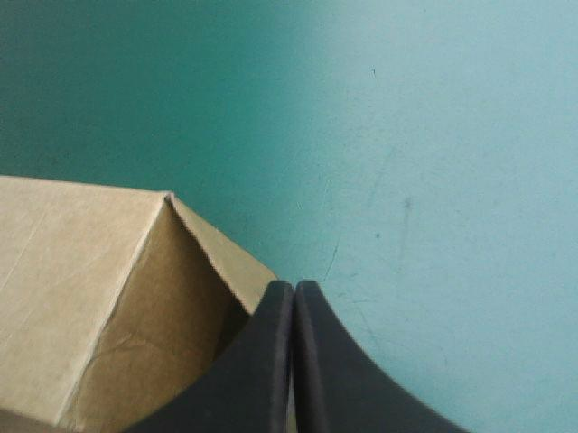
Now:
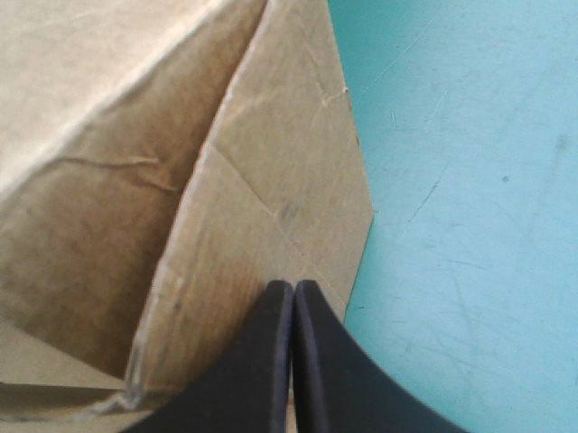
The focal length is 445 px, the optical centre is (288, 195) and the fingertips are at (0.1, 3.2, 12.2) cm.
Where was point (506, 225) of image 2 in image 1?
[384, 268]
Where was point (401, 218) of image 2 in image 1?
[319, 279]
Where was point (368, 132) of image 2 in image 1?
[284, 219]
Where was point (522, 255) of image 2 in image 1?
[398, 287]
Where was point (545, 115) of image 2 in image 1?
[394, 186]
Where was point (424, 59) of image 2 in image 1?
[310, 158]
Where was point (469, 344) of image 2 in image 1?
[379, 355]
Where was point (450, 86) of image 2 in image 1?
[330, 175]
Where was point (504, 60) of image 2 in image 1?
[361, 151]
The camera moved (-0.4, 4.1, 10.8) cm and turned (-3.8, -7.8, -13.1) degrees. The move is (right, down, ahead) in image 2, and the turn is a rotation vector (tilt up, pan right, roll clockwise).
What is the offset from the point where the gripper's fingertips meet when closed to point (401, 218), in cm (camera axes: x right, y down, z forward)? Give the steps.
In image 1: (319, 279)
Lens distortion: small
Corrected for the turn = (319, 279) rotated by (3.8, 7.8, 13.1) degrees = (363, 262)
Parallax in y = 262 - 218 = 44 px
Pixels from centre = 262 - 195 = 67 px
Depth = (focal length * move down - pixels from centre * move ahead) / parallax = (445 * 4.1 - 67 * 10.8) / 44 = (1824.5 - 723.6) / 44 = 1100.9 / 44 = 25.0 cm
Right of the camera = (x - centre x) * depth / focal length = (401 - 288) * 25.0 / 445 = 6.3 cm
Down from the camera = (y - centre y) * depth / focal length = (218 - 195) * 25.0 / 445 = 1.3 cm
From the fingertips = (right, down, depth) - fingertips = (6.3, 1.3, 25.0) - (0.1, 3.2, 12.2) = (6.2, -1.9, 12.8) cm
Between the fingers? no
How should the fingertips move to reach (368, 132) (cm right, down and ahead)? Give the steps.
In image 1: (284, 219)
Lens distortion: small
Corrected for the turn = (284, 219) rotated by (3.8, 7.8, 13.1) degrees = (342, 195)
Parallax in y = 195 - 132 = 63 px
Pixels from centre = 195 - 195 = 0 px
Depth = (focal length * move down - pixels from centre * move ahead) / parallax = (445 * 4.1 - 0 * 10.8) / 63 = (1824.5 - 0) / 63 = 1824.5 / 63 = 29.0 cm
Right of the camera = (x - centre x) * depth / focal length = (368 - 288) * 29.0 / 445 = 5.2 cm
Down from the camera = (y - centre y) * depth / focal length = (132 - 195) * 29.0 / 445 = -4.1 cm
From the fingertips = (right, down, depth) - fingertips = (5.2, -4.1, 29.0) - (0.1, 3.2, 12.2) = (5.1, -7.3, 16.8) cm
Between the fingers? no
